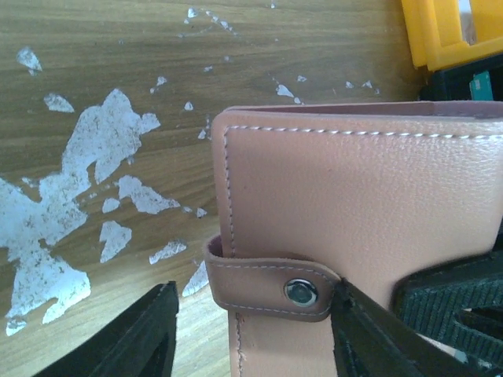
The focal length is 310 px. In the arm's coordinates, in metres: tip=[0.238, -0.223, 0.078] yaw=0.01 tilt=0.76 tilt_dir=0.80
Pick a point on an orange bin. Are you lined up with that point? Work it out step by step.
Orange bin: pixel (438, 47)
Where the gripper would land if lowered vertically: (252, 302)
Error right in the picture ≈ 0.206 m
Error up in the picture ≈ 0.159 m
Picture right, in the arm's axes = (cos(yaw), sin(yaw)) = (cos(0.01), sin(0.01)) = (1.000, 0.010)
Picture up, in the arm's axes = (-sin(yaw), cos(yaw)) = (-0.010, 1.000)
Move = error right * picture right + error up * picture up = 0.206 * (1.000, 0.010) + 0.159 * (-0.010, 1.000) = (0.204, 0.161) m
New position = tip + move = (0.238, -0.223) + (0.204, 0.161) = (0.442, -0.062) m
Length of the move = sqrt(0.204^2 + 0.161^2) = 0.260 m
Lined up (within 0.02 m)? 0.260 >= 0.02, so no
